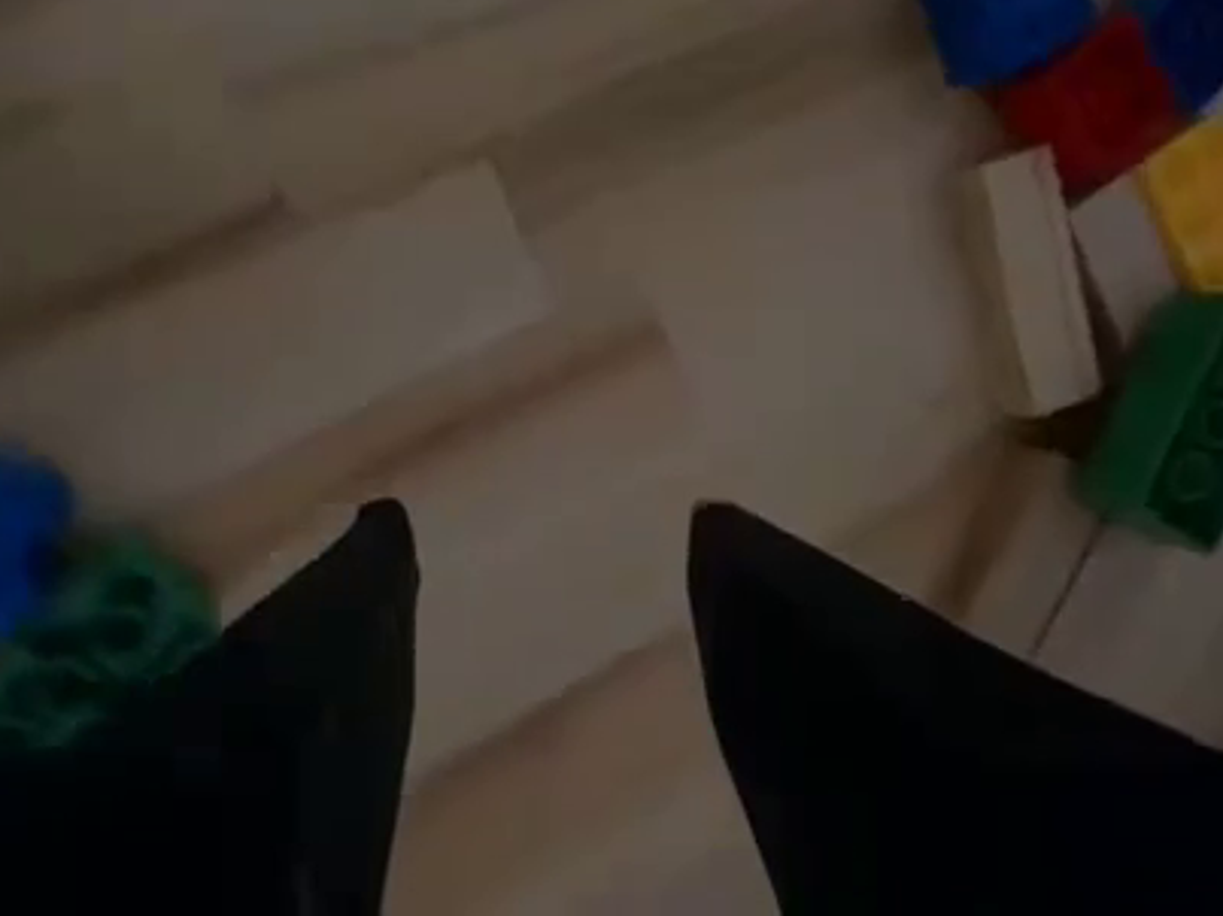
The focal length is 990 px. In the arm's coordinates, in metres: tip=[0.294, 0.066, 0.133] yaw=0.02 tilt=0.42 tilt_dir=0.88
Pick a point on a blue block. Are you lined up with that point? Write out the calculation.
Blue block: at (1006, 4)
Going straight down, the gripper lands at: (356, 440)
Error right in the picture ≈ 0.166 m
Error up in the picture ≈ 0.112 m
Picture right, in the arm's axes = (cos(yaw), sin(yaw)) = (cos(0.02), sin(0.02)) = (1.000, 0.020)
Picture up, in the arm's axes = (-sin(yaw), cos(yaw)) = (-0.020, 1.000)
Move = error right * picture right + error up * picture up = 0.166 * (1.000, 0.020) + 0.112 * (-0.020, 1.000) = (0.164, 0.115) m
New position = tip + move = (0.294, 0.066) + (0.164, 0.115) = (0.458, 0.181) m
Length of the move = sqrt(0.164^2 + 0.115^2) = 0.200 m
Lined up (within 0.02 m)? 0.200 >= 0.02, so no
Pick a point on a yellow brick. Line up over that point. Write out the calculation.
Yellow brick: at (1197, 177)
Going straight down, the gripper lands at: (356, 440)
Error right in the picture ≈ 0.234 m
Error up in the picture ≈ 0.069 m
Picture right, in the arm's axes = (cos(yaw), sin(yaw)) = (cos(0.02), sin(0.02)) = (1.000, 0.020)
Picture up, in the arm's axes = (-sin(yaw), cos(yaw)) = (-0.020, 1.000)
Move = error right * picture right + error up * picture up = 0.234 * (1.000, 0.020) + 0.069 * (-0.020, 1.000) = (0.233, 0.074) m
New position = tip + move = (0.294, 0.066) + (0.233, 0.074) = (0.527, 0.140) m
Length of the move = sqrt(0.233^2 + 0.074^2) = 0.244 m
Lined up before moving (within 0.02 m)? 0.244 >= 0.02, so no
